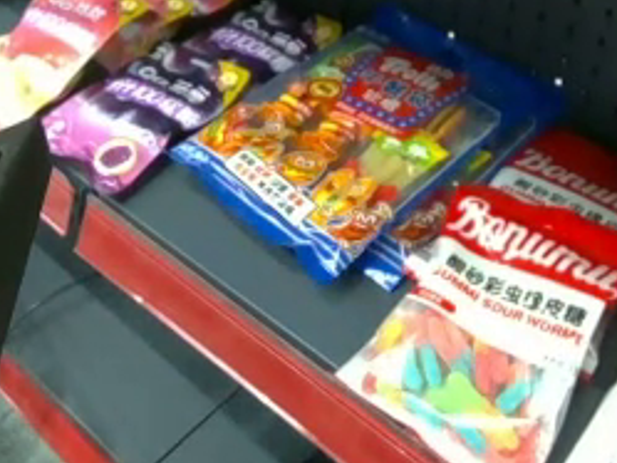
extra depth of pixel (78, 120) over pixel (558, 459):
176 millimetres.
pixel (192, 375) camera range:
943 millimetres.
camera range to pixel (581, 1):
565 millimetres.
distance from camera to pixel (43, 281):
1053 millimetres.
depth at pixel (457, 350):
473 millimetres.
distance camera to pixel (439, 380):
468 millimetres.
